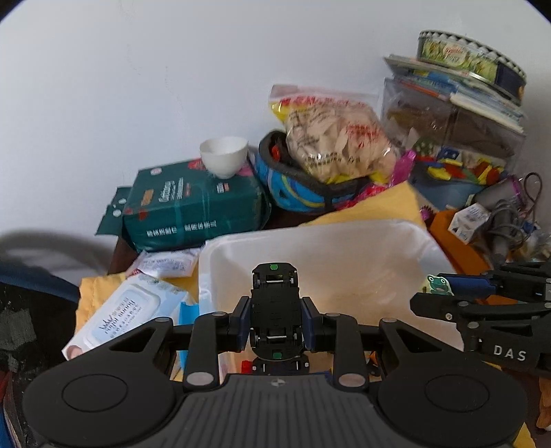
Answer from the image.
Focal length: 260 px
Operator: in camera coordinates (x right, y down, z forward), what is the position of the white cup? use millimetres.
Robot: [-88, -149, 410]
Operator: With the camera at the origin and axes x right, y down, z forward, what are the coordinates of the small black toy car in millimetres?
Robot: [-1, 36, 135]
